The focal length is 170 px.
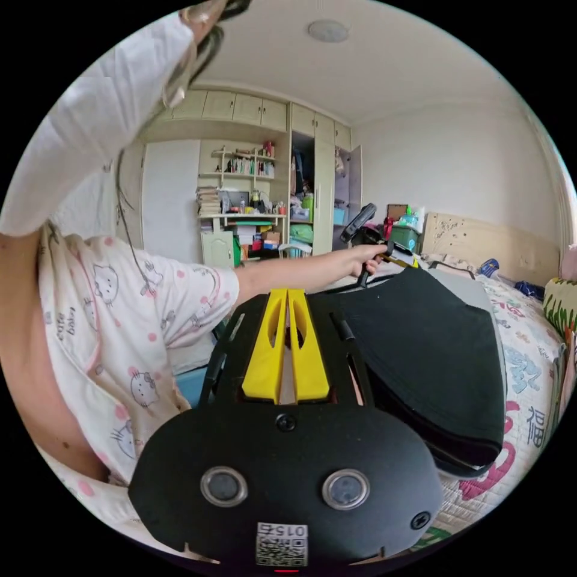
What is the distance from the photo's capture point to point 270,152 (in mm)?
4278

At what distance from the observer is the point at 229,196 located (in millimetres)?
4158

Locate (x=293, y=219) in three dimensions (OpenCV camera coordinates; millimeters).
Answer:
(111, -2245, 4875)

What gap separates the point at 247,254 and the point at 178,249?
1.99 meters

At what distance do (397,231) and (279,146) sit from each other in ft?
14.38

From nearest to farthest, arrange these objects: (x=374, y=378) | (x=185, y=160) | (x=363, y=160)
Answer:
(x=374, y=378), (x=185, y=160), (x=363, y=160)

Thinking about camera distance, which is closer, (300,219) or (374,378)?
(374,378)

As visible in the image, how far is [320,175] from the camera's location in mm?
4605

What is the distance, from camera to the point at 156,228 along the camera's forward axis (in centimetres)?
351.2

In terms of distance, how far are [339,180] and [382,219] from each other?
2.13m

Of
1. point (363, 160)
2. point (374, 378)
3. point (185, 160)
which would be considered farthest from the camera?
point (363, 160)

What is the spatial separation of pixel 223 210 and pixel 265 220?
130.8cm

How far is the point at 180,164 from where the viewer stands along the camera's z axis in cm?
324.5

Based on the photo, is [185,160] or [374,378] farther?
[185,160]

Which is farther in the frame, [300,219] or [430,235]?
[300,219]

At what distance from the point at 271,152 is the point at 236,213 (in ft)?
8.23

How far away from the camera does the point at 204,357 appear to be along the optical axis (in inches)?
42.60

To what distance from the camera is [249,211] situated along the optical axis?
423.8 centimetres

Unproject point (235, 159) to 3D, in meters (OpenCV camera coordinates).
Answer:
(-1.586, -3.936, 3.932)

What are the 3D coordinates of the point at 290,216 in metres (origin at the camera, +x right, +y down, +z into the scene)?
(0.038, -2.325, 4.828)

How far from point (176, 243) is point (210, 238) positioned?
1184 mm

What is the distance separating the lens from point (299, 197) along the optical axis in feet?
16.08

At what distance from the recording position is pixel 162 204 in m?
3.39
